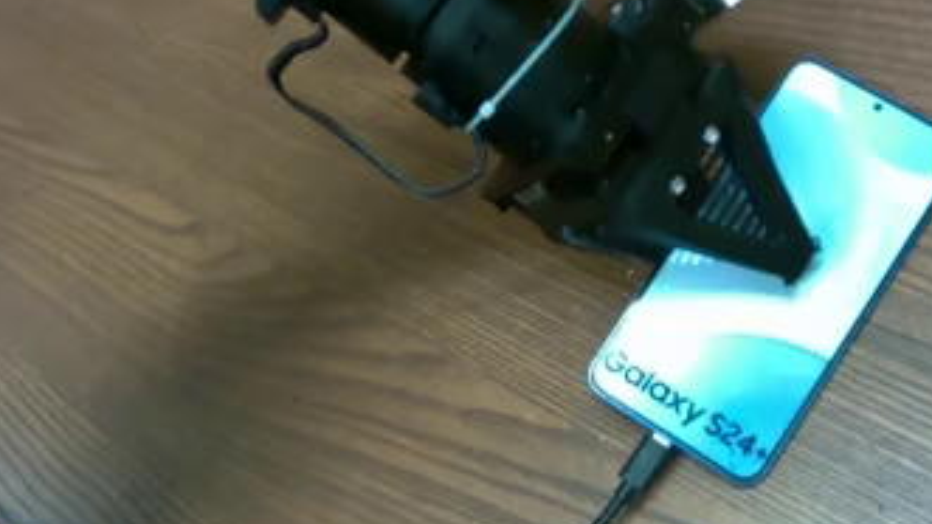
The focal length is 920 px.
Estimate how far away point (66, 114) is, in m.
0.579
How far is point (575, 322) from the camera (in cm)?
39.2
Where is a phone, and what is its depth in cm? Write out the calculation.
Position in the image: (719, 353)
Edge pixels: (670, 434), (883, 96)
Span in the image = √((883 - 670)² + (434 - 96)²) = 400 px
Physical span ≈ 16.0 cm
Depth = focal length · physical span / span in the image = 920 · 16.0 / 400 = 36.8 cm
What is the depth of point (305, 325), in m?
0.448
